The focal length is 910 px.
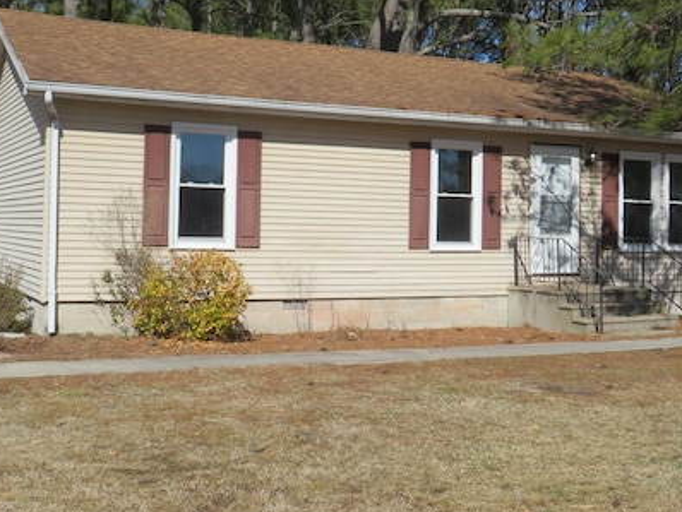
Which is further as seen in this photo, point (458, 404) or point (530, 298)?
point (530, 298)

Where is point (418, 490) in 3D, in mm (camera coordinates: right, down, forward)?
(447, 1345, 5311)

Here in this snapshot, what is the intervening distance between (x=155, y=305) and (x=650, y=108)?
774cm

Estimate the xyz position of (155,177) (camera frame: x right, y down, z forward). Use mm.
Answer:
(-2336, -991, 11334)

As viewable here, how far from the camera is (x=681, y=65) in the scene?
533 inches

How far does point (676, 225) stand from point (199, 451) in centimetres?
1119

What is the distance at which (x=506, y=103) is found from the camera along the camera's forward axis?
14049 millimetres

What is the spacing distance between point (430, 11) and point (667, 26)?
14721mm

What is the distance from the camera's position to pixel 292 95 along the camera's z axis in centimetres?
1211

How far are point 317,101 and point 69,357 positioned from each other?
460 cm

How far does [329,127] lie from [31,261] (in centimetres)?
434

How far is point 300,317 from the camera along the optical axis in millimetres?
12384

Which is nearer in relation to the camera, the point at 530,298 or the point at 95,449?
the point at 95,449

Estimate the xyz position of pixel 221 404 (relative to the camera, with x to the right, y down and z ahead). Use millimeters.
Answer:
(-992, 1236, 7628)

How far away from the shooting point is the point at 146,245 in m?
11.3

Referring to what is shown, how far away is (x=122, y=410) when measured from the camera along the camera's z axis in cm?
736

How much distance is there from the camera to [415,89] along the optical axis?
13.8 m

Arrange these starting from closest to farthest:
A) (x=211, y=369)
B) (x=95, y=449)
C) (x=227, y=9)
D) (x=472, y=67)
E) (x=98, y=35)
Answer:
1. (x=95, y=449)
2. (x=211, y=369)
3. (x=98, y=35)
4. (x=472, y=67)
5. (x=227, y=9)

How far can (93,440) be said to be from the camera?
631cm

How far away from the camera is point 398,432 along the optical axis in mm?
6728

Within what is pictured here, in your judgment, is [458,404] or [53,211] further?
[53,211]

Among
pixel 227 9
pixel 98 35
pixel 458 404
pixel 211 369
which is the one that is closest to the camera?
pixel 458 404

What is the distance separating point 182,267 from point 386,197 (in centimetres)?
324
